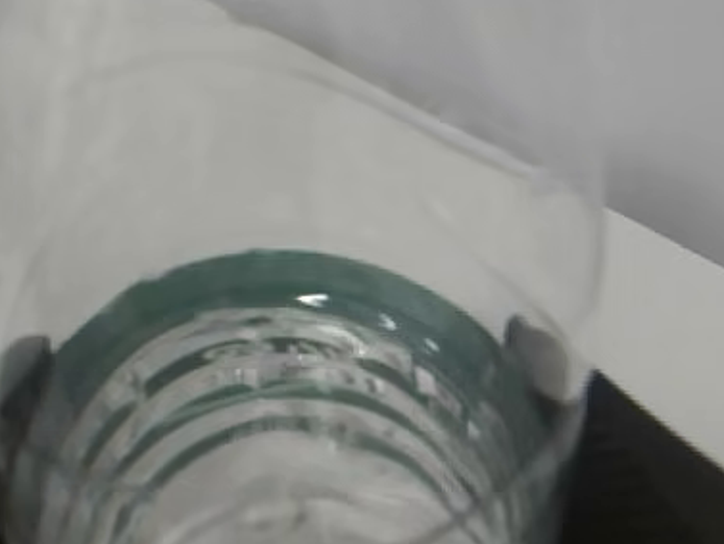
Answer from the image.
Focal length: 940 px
sensor-to-spot at <504, 2> distance:
13.0 in.
the spot at <573, 479> z-depth:
3.9 in.
camera range to the spot at <523, 131>:
13.4 in.
